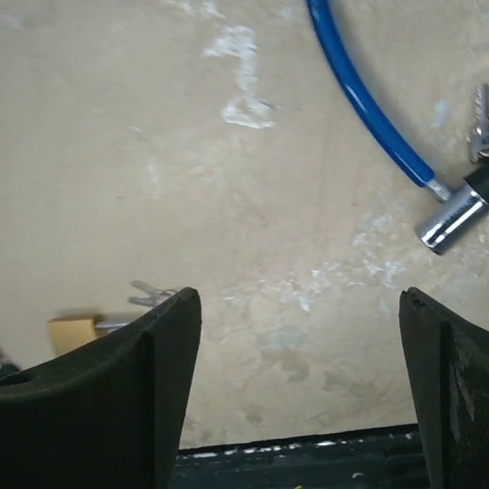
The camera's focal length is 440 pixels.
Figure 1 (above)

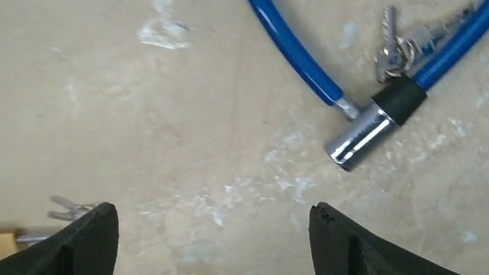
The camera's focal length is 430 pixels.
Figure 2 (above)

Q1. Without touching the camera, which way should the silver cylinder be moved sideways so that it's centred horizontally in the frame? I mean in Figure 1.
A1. left

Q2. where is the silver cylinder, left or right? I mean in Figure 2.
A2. right

